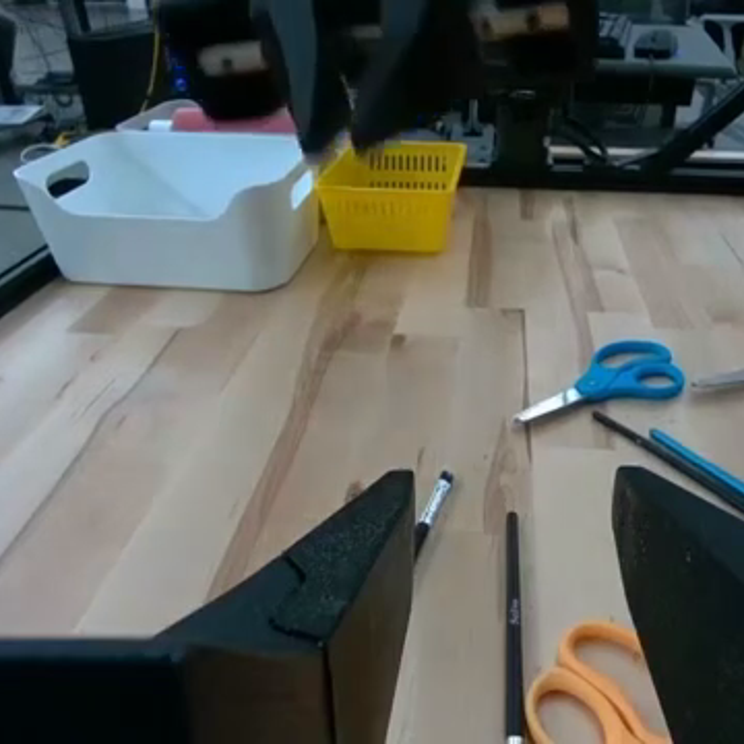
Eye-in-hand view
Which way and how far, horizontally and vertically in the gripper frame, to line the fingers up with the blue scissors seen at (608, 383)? 7.7 cm right and 8.0 cm down
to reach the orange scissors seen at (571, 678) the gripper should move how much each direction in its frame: 3.0 cm right, 12.2 cm down and 8.7 cm forward
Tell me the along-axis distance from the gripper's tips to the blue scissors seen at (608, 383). 26.9 cm
